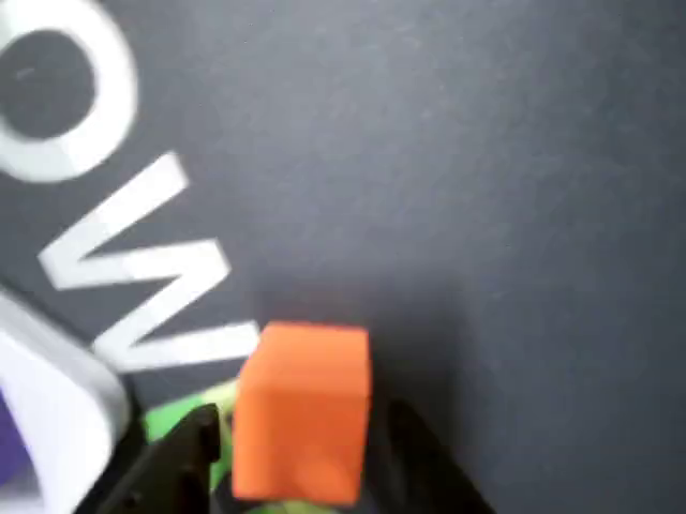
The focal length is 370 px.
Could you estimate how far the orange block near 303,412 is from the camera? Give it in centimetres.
7.0 centimetres
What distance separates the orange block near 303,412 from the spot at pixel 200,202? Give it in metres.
0.051 metres
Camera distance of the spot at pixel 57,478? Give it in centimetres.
10.1 centimetres
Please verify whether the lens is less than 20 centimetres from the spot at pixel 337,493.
yes
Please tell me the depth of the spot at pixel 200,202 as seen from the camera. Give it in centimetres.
8.5 centimetres
